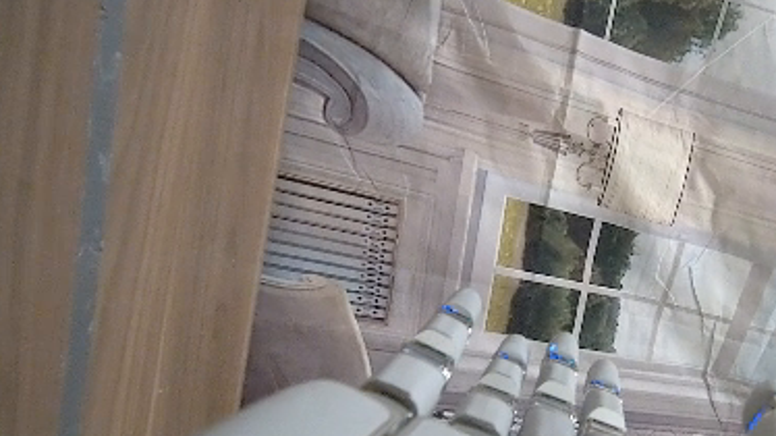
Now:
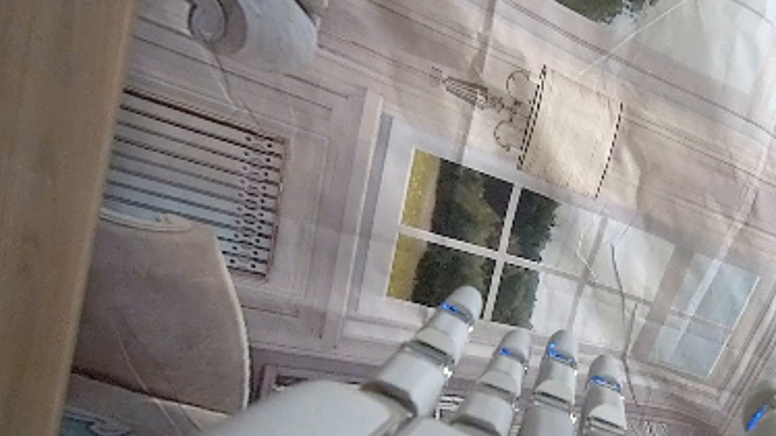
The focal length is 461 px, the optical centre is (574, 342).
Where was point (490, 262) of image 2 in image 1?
[575, 293]
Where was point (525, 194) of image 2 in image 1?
[605, 227]
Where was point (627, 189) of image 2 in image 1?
[702, 214]
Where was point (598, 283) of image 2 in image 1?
[677, 305]
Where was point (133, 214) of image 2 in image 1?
[284, 277]
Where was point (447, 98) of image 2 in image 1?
[533, 149]
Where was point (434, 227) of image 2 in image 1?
[525, 265]
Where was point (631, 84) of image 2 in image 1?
[703, 114]
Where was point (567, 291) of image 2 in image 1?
[647, 315]
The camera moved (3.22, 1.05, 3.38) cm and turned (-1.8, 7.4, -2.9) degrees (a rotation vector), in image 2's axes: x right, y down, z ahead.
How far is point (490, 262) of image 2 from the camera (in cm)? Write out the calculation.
In image 1: (575, 293)
Lens distortion: small
With the camera's turn undone = (575, 293) rotated by (1.8, -7.4, 2.9) degrees = (518, 276)
Disparity in x = 518 - 490 = 28 px
Pixels from centre = 518 - 574 = -56 px
Depth = (focal length · move right - pixels from centre · move ahead) / disparity = (461 · 3.22 - (-56) · 3.38) / 28 = (1484.42 - (-189.28)) / 28 = 1673.7 / 28 = 59.8 cm
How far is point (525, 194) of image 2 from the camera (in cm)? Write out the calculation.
In image 1: (605, 227)
Lens distortion: small, but non-square pixels can throw off triangulation
Depth ≈ 58.3 cm
